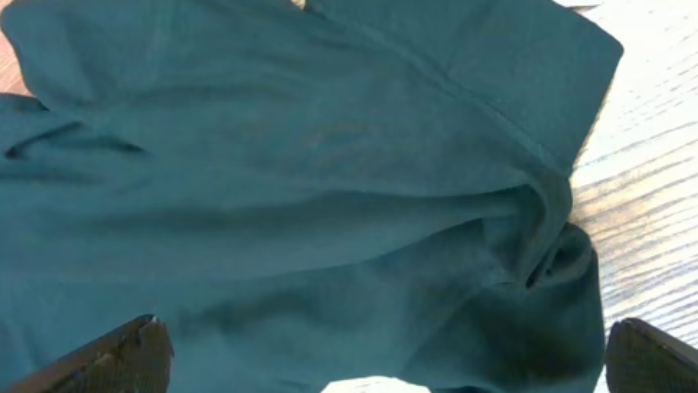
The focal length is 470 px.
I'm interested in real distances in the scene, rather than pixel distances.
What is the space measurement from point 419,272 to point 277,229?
0.321 feet

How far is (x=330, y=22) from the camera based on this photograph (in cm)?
27.8

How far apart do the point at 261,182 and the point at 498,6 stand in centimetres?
18.2

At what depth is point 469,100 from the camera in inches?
10.01

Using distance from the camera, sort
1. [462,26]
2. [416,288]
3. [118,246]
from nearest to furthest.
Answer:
1. [462,26]
2. [416,288]
3. [118,246]

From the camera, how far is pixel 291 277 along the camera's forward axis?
31.0cm

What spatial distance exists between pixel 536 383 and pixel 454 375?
1.69 inches

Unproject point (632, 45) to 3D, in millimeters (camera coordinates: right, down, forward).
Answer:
(152, -81, 234)

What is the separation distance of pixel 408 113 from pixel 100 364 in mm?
216

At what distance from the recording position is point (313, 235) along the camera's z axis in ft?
0.97

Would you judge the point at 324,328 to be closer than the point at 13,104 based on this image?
Yes

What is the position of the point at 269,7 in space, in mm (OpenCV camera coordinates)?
(-50, -121, 297)

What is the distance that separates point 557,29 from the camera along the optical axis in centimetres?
23.7

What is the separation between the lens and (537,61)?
242 mm

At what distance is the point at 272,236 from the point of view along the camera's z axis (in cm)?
31.0

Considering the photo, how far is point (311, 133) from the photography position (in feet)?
0.96

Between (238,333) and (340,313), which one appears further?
(238,333)

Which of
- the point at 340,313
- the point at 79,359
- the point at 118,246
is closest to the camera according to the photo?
the point at 79,359

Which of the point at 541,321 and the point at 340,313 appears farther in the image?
the point at 340,313

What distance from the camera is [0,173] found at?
1.315 feet

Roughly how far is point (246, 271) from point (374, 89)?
5.77 inches

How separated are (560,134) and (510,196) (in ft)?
0.14

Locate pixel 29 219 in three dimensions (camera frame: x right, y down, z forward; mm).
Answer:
(-254, 18, 394)
